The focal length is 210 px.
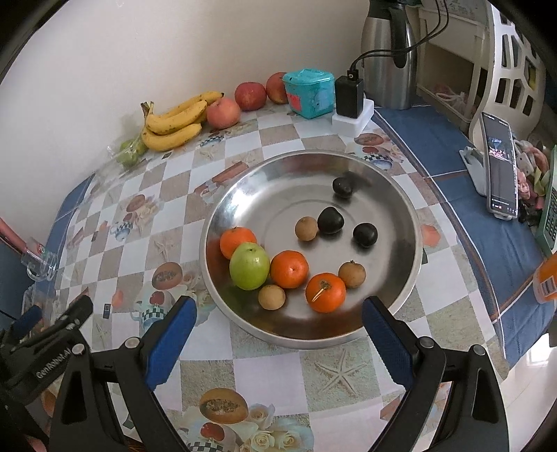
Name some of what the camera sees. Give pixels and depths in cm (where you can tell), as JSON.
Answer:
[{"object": "phone", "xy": [500, 170]}, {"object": "teal box", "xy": [308, 93], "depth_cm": 31.5}, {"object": "steel bowl", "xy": [400, 209], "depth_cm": 20.6}, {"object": "thermos", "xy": [384, 78], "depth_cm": 31.5}, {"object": "green apple", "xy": [249, 266], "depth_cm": 18.5}, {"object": "charger", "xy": [350, 101], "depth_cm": 27.1}]

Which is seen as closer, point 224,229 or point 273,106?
point 224,229

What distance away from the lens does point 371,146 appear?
29.8cm

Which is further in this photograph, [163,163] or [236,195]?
[163,163]

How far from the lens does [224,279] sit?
0.217 m

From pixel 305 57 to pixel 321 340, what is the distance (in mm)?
590

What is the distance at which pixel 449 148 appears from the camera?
0.270 m

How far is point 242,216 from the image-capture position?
0.268 m

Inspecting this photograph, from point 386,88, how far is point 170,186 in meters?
0.489

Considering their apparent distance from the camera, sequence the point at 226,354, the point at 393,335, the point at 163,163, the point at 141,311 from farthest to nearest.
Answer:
the point at 163,163
the point at 141,311
the point at 226,354
the point at 393,335

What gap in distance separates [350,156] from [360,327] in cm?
20.3

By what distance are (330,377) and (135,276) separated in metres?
0.288

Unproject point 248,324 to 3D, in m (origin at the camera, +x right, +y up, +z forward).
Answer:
(-0.025, -0.074, 0.173)

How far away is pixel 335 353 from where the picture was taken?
0.568 feet

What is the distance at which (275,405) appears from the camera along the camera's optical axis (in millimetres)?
154

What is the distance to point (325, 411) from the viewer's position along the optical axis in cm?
14.2

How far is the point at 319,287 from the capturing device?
0.584ft

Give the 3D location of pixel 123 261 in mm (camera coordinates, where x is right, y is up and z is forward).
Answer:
(-253, -38, 284)
